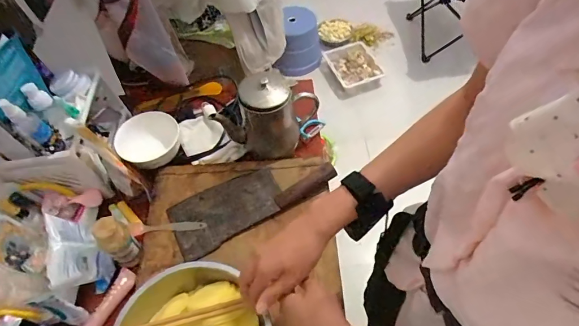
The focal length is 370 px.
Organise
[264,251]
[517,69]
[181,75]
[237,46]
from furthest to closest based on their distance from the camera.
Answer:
[237,46], [181,75], [264,251], [517,69]

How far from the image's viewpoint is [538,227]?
0.624 feet

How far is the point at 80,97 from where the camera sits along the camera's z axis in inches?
27.94

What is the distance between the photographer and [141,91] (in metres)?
0.911

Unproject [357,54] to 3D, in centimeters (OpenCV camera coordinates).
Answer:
(37.5, -60.4, 205.1)

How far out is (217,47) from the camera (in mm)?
1443

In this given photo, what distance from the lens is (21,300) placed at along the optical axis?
574 mm

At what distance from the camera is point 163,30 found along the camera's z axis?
0.850 meters

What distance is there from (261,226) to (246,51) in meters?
0.890

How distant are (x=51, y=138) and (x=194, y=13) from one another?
2.113 ft

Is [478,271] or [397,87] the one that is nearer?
[478,271]

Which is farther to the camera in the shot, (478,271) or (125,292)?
(125,292)

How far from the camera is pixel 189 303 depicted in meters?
0.539

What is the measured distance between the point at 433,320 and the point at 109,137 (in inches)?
28.73

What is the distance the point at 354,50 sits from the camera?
2057 millimetres

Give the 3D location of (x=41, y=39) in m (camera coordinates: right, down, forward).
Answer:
(-0.531, -0.264, 0.791)

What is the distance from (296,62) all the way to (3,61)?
1499mm

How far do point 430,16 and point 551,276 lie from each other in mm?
2092

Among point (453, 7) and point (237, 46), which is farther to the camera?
point (453, 7)

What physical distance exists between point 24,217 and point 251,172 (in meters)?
0.422

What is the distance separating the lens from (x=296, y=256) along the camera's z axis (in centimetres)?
43.7

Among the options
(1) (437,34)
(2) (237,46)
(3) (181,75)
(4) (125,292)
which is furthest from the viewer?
(1) (437,34)

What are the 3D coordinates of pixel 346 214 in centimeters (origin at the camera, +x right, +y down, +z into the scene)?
(6.7, 6.1, 43.3)
